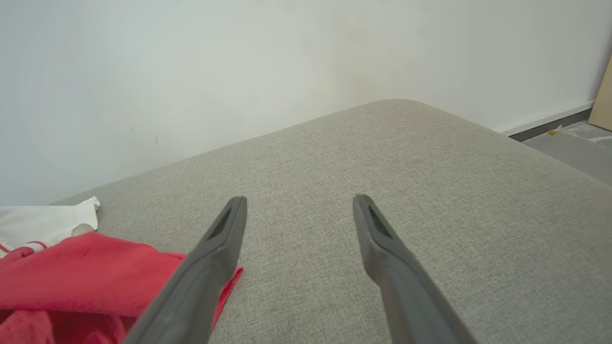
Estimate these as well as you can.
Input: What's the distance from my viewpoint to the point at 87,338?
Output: 15.6 centimeters.
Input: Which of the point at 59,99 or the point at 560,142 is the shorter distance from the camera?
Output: The point at 59,99.
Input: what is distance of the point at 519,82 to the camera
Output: 73.6 centimeters.
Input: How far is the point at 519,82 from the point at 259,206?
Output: 85.9 centimeters.
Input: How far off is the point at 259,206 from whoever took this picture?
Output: 26.5 centimeters.
